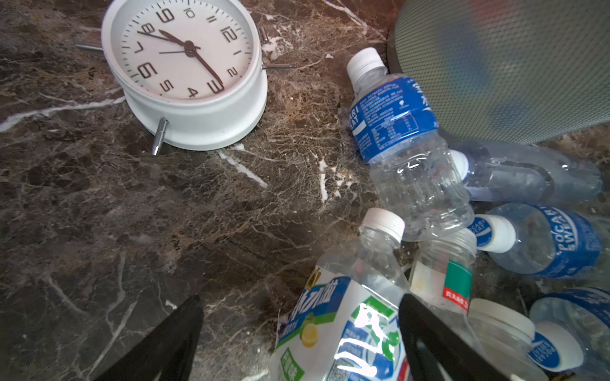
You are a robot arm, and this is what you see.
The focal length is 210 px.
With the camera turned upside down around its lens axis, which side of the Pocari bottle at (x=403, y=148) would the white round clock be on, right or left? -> Right
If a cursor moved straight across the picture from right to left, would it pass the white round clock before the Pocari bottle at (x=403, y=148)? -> No
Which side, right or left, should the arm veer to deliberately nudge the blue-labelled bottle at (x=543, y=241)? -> Right
